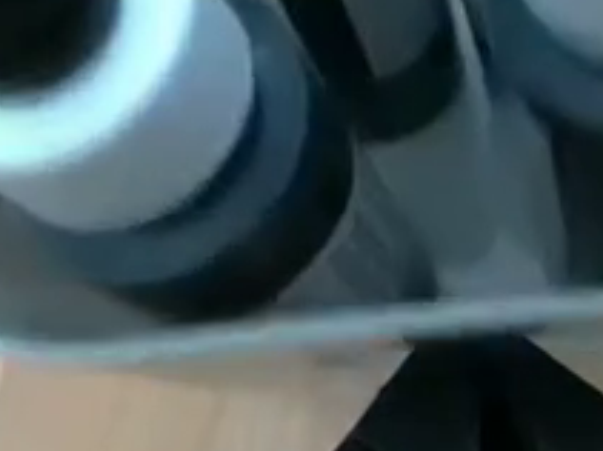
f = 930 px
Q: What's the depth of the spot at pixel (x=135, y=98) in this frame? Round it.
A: It's 8 centimeters away.
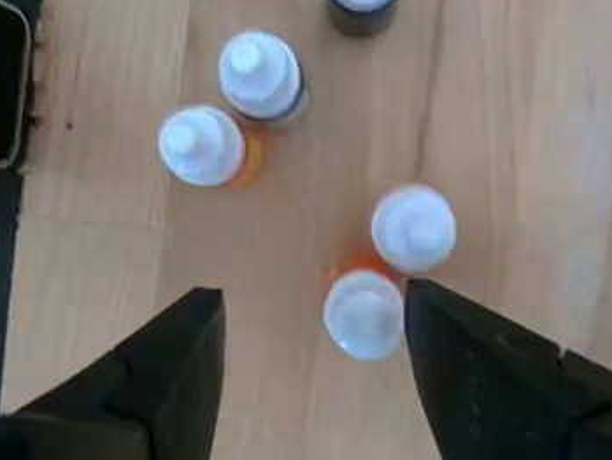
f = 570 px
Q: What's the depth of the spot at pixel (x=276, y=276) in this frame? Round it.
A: It's 16 centimeters away.
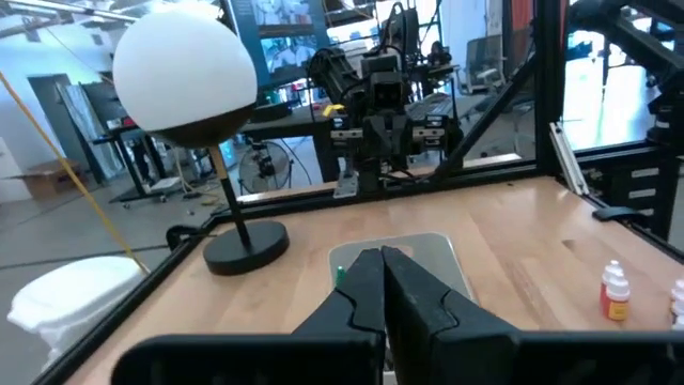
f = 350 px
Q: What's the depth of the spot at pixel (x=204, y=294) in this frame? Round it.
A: It's 54 centimeters away.
